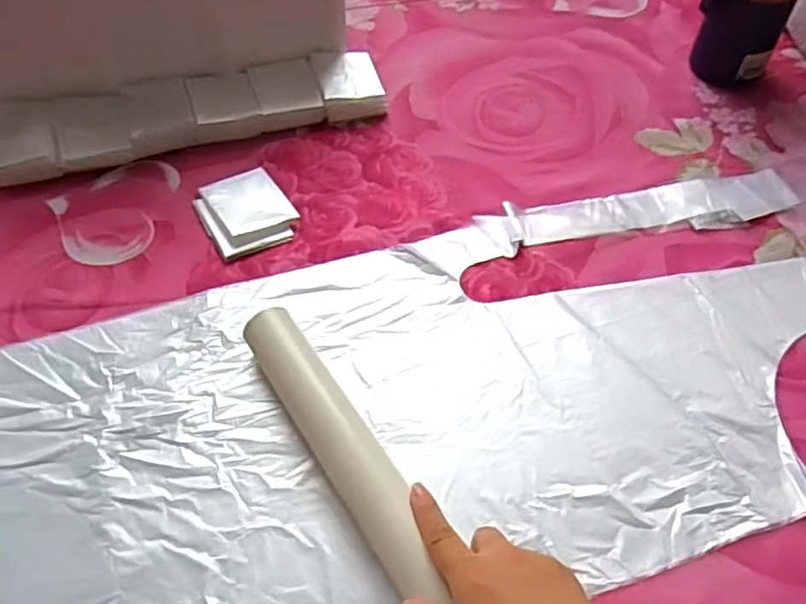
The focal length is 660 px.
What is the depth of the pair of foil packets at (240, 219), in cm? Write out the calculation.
Edges: (203, 227), (289, 199)
True size ≈ 8.0 cm
Size in the image = √((289 − 203)² + (227 − 199)²) = 90 px
Depth = focal length × true size / size in the image = 660 × 8.0 / 90 = 58.7 cm
